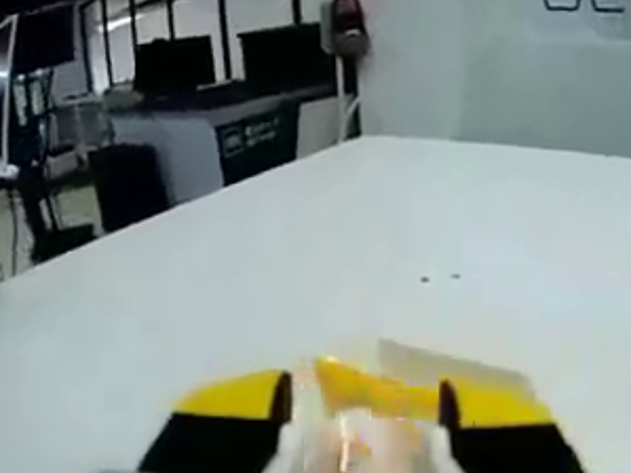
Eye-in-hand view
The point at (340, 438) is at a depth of 12.9 cm.
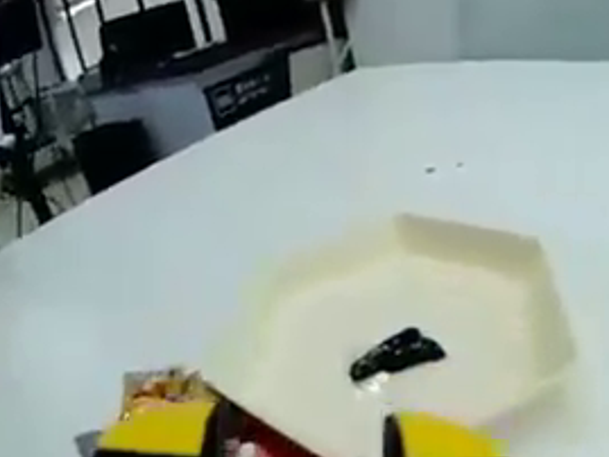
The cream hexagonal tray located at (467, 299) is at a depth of 29.8 cm.
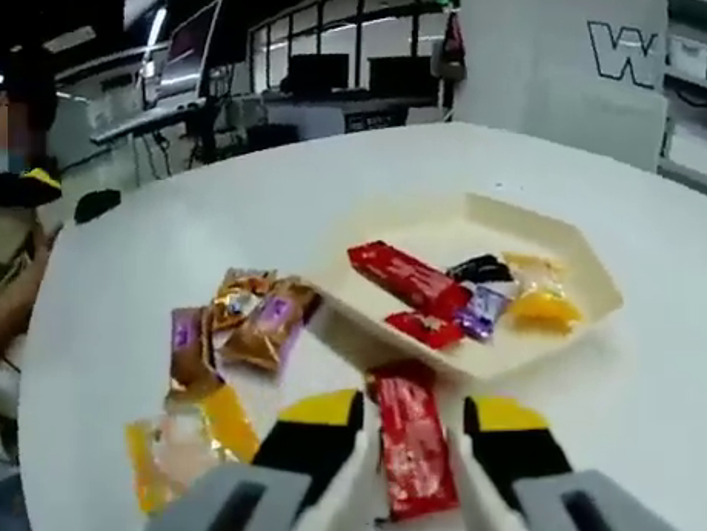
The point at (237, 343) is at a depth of 17.5 cm.
